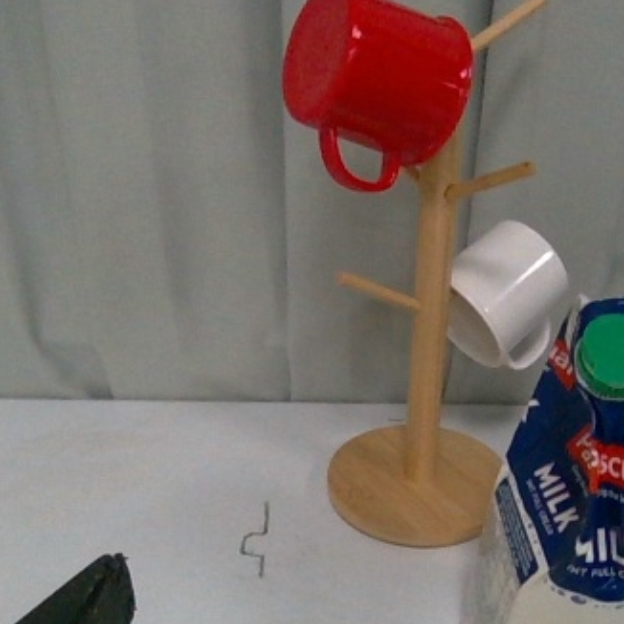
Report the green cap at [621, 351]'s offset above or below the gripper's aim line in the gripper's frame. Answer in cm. Down by 5.6 centimeters
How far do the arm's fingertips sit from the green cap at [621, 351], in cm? 20.6 centimeters
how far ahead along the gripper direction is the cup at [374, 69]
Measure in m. 0.305 meters
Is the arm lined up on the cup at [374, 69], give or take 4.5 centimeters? Yes
